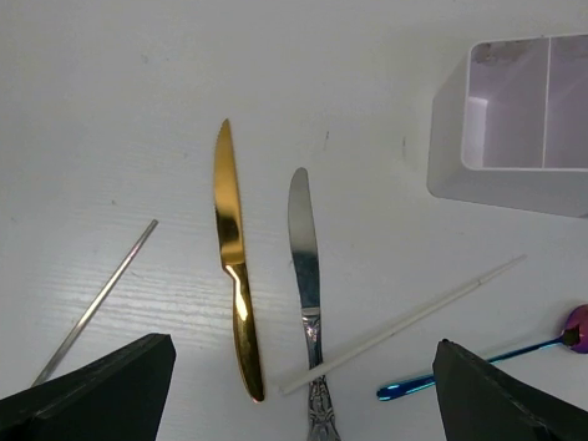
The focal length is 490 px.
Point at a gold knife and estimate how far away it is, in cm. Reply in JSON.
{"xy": [233, 259], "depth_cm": 37.2}
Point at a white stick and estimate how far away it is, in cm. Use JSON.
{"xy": [401, 324], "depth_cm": 38.8}
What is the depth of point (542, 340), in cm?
40.6
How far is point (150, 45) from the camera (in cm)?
37.7
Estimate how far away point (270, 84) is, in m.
0.389
